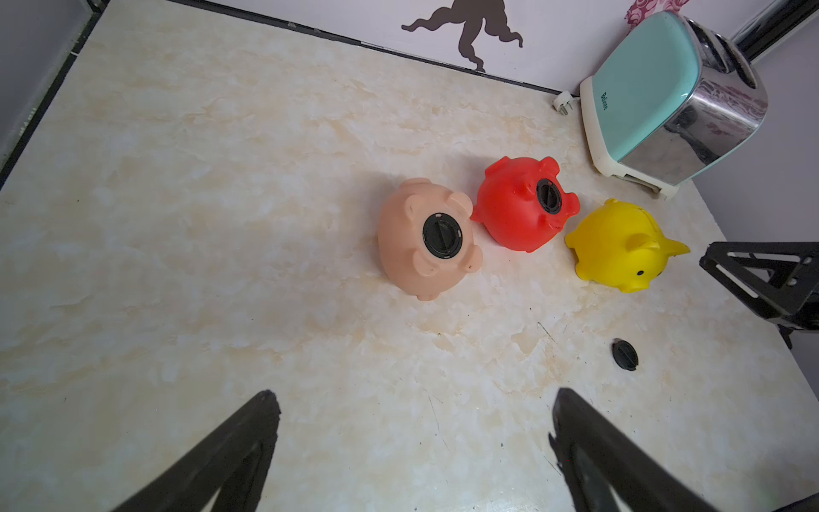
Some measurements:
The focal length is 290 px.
Query: In a horizontally flipped print of this photo, which half, left or right, should you tell a friend to check for the yellow piggy bank?
Result: left
Query: Relative to the gripper in the camera image, which side does the red pig occupy, right or left?
Result: right
Query: Suppose the arm on whichever side of the frame is closer handles the yellow piggy bank. Is that the right-side arm?
Result: yes
